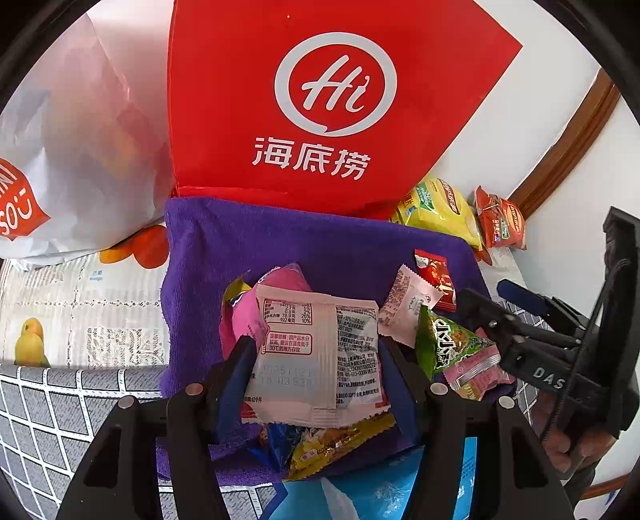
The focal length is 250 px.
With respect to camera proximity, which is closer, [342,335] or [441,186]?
[342,335]

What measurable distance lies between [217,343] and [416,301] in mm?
181

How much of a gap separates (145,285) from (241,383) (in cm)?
15.6

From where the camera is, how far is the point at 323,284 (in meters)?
0.23

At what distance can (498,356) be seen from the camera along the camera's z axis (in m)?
0.19

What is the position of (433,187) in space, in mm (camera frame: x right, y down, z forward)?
(165, -127, 301)

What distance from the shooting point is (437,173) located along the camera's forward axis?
361mm

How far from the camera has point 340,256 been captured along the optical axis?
9.54 inches

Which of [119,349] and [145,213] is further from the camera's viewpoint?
[145,213]

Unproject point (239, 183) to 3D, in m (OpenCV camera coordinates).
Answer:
(-0.065, -0.080, 0.190)

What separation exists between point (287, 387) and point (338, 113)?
6.79 inches

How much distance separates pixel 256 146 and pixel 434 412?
0.19 meters

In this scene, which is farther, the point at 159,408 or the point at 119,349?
the point at 119,349

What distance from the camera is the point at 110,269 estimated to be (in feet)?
0.56

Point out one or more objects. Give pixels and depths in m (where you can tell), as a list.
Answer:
- yellow packet (332, 444): 0.107 m
- fruit-print cover (80, 312)
- purple towel (320, 248): 0.235 m
- brighter pink packet (248, 316)
- pale pink packet (316, 340): 0.102 m
- white plastic bag (80, 140)

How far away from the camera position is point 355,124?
15.5 cm

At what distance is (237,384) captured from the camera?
0.262ft

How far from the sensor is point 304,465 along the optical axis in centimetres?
10.5
